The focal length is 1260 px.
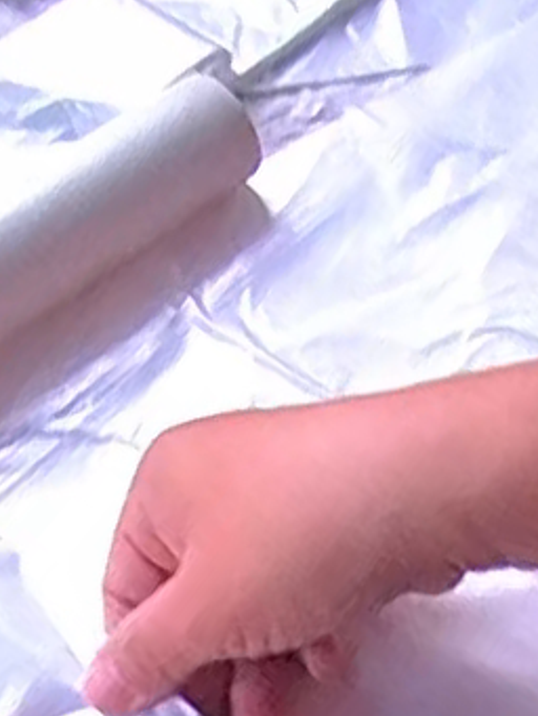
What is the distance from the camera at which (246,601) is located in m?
0.282

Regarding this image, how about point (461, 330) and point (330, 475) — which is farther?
point (461, 330)

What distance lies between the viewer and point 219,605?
0.286m

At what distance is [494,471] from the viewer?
0.868ft

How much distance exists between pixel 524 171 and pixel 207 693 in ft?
0.695

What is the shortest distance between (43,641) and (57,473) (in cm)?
5.2

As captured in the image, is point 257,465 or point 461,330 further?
point 461,330

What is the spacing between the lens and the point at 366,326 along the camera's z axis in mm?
396

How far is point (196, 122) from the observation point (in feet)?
1.320

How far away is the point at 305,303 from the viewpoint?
401 mm

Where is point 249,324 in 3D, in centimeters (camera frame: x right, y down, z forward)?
(-0.6, -1.1, 39.4)

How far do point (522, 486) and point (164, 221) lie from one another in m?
0.175

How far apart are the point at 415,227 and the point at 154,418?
11.2 centimetres

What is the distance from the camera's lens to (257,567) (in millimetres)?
280

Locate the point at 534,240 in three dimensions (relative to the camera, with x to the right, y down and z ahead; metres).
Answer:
(0.089, -0.039, 0.416)

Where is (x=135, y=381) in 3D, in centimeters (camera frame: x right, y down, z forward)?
(-4.0, 0.7, 38.3)

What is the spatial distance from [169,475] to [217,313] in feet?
0.341

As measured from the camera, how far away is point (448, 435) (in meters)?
0.268

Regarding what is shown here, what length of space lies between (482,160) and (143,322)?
0.132 m

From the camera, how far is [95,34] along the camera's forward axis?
45.3 centimetres
